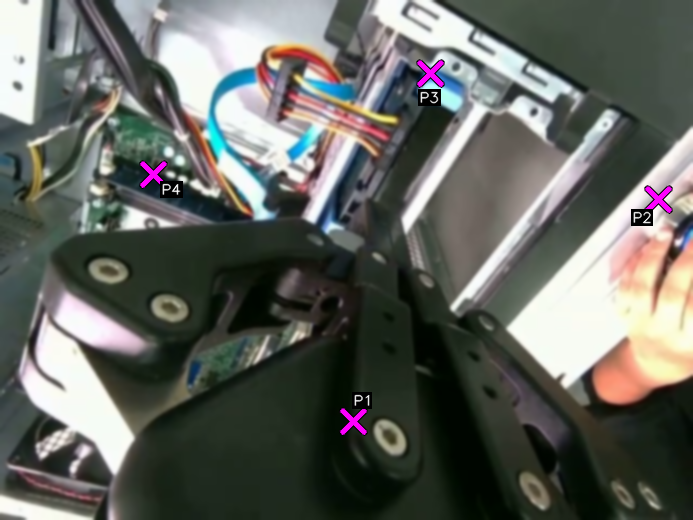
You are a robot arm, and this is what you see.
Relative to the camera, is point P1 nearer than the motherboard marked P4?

Yep.

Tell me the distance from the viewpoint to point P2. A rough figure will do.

14 inches.

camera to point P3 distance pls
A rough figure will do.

6 inches.

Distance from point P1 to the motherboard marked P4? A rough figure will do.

12 inches.

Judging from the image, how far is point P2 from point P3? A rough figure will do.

12 inches.

